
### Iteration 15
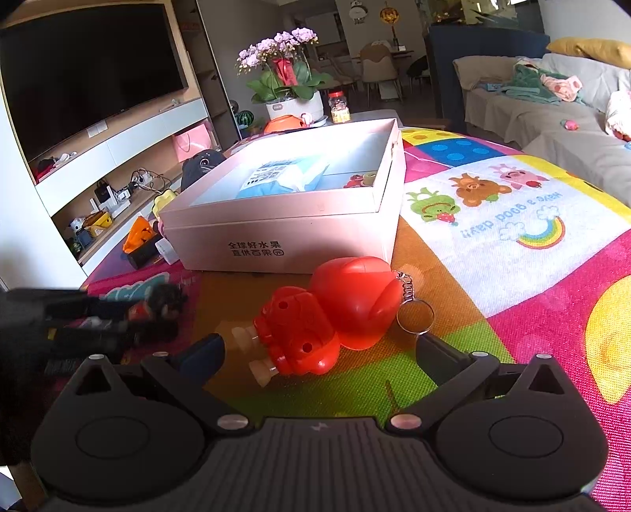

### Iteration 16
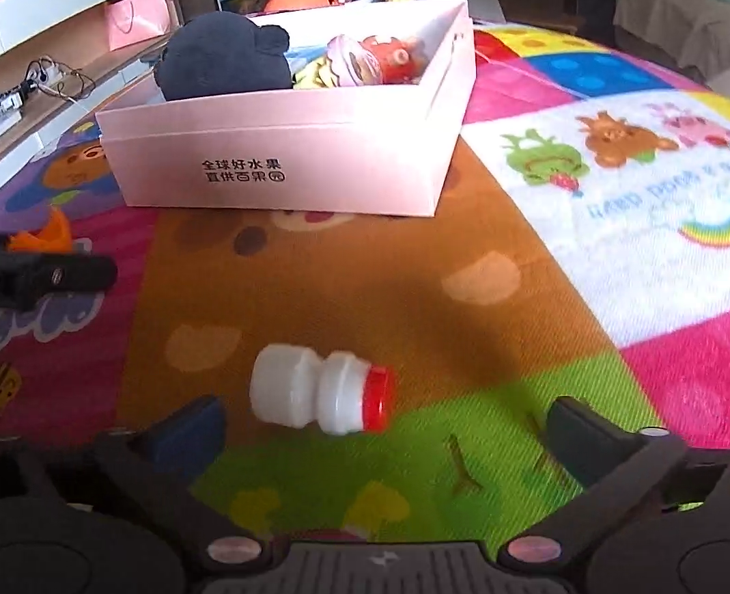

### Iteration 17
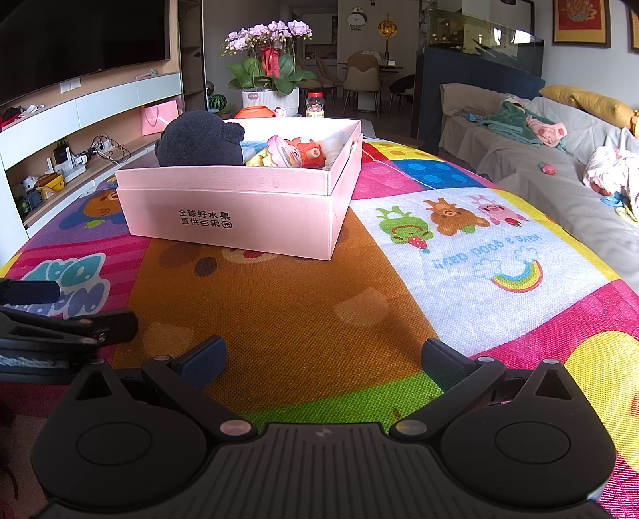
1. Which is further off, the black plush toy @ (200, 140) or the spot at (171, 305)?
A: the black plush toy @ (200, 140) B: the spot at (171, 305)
A
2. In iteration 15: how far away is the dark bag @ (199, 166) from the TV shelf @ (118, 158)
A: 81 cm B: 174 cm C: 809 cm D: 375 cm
B
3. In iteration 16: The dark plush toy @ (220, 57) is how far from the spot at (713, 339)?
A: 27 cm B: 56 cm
A
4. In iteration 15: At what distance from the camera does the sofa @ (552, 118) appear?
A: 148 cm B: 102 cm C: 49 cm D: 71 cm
D
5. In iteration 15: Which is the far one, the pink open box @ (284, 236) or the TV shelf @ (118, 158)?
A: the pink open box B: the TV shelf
B
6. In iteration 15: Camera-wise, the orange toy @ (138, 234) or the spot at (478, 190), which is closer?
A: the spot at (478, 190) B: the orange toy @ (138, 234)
A
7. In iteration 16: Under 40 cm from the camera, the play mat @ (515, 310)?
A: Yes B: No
A
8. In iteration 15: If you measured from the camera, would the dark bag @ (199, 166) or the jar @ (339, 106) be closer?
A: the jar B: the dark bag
B
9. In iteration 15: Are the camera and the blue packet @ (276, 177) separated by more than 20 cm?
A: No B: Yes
B
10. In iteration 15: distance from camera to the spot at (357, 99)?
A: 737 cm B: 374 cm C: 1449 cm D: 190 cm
B
